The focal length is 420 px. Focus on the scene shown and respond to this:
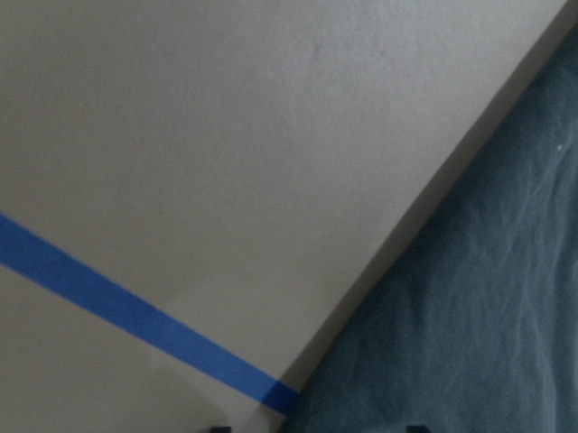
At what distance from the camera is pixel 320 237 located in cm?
13.6

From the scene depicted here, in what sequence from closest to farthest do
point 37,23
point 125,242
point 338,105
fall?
point 37,23 → point 125,242 → point 338,105

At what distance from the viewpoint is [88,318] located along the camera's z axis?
0.106 meters

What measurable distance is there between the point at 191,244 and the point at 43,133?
4.4cm

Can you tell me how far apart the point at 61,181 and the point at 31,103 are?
0.017 m

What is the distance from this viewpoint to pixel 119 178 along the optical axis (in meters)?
0.100

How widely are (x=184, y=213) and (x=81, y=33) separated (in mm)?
46

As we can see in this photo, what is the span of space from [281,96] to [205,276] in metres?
0.054

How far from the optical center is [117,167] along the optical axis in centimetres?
9.9

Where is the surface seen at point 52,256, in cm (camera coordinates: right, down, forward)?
(-5.5, 0.9, 9.7)

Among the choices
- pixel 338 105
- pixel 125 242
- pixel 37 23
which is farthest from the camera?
pixel 338 105

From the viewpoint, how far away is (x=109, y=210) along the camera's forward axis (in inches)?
3.95

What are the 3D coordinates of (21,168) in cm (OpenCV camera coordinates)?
(-5.7, -1.1, 8.9)

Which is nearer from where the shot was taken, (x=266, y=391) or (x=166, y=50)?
(x=166, y=50)

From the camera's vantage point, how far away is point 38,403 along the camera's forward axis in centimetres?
10.5

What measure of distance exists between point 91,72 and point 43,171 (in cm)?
2.4

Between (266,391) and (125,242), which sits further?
(266,391)

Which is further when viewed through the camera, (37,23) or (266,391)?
(266,391)

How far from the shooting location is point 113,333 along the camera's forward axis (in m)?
0.110

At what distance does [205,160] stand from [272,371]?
76mm

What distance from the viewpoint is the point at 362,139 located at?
13.4 cm

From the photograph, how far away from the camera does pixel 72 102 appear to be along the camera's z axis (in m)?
0.090

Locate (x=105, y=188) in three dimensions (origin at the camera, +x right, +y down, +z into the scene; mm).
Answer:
(-43, -7, 99)
